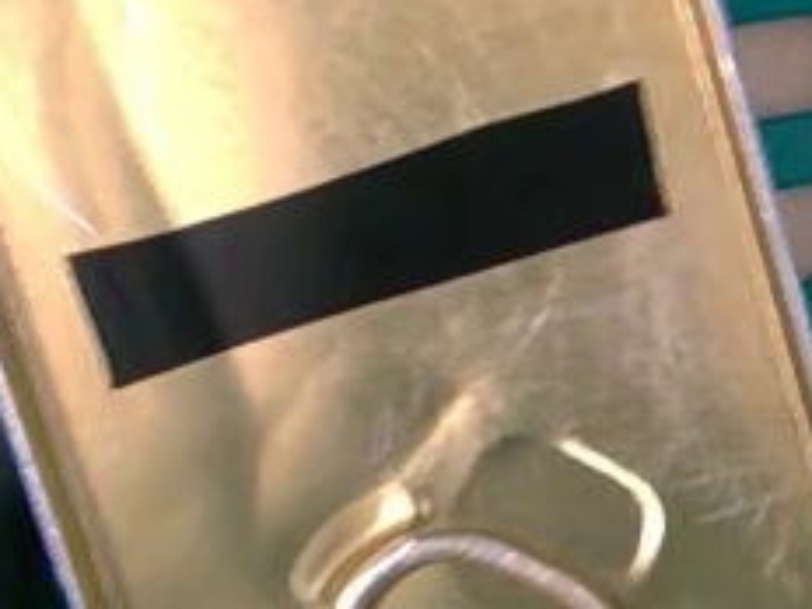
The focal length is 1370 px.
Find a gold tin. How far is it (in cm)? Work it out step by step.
Location: (299, 36)
Edges: (14, 430), (771, 214)
Span in pixels = √((771 − 14)² + (430 − 214)²) = 787 px
Actual span ≈ 5.6 cm
Distance = focal length × actual span / span in pixels = 1370 × 5.6 / 787 = 9.7 cm
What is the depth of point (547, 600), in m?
0.101
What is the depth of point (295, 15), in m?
0.096
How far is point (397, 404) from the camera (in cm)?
9.9
